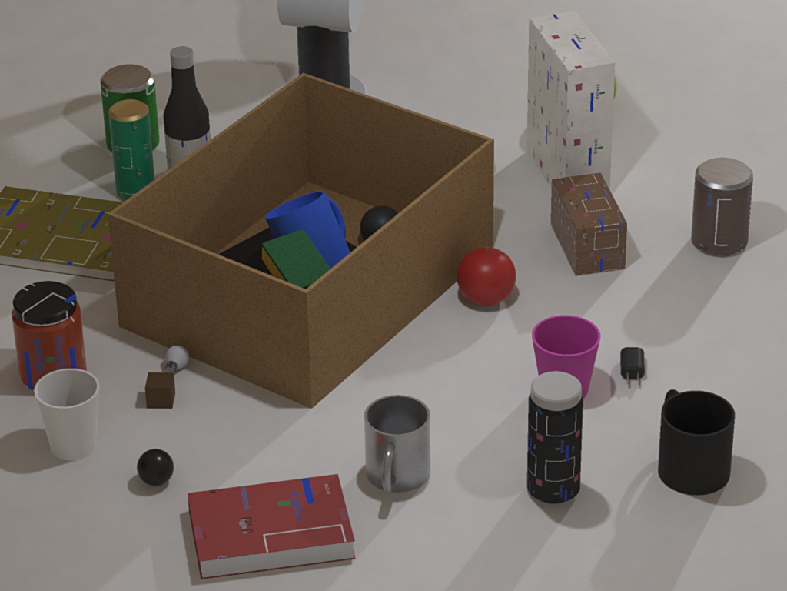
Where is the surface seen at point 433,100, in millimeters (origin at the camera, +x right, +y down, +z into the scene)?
(58, -278, 3580)

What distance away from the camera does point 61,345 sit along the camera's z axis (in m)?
2.997

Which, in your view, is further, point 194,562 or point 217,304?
point 217,304

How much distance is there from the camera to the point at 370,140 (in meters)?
3.297

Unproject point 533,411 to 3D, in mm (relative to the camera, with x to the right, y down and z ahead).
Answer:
(156, 129, 2790)

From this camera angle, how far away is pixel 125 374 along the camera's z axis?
10.068 feet

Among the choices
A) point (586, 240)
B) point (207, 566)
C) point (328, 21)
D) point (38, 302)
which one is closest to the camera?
point (207, 566)

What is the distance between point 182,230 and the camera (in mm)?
3188

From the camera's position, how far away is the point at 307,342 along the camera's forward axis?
295.2 cm

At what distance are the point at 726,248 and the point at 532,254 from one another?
0.820 ft

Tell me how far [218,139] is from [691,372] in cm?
66.7

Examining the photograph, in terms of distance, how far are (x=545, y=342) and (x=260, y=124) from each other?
511 mm

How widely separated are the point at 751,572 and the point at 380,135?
83.8 cm

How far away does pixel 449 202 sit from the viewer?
10.268ft

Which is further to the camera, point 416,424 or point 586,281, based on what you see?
point 586,281

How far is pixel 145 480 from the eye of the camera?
9.440ft

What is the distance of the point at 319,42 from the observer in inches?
135.88
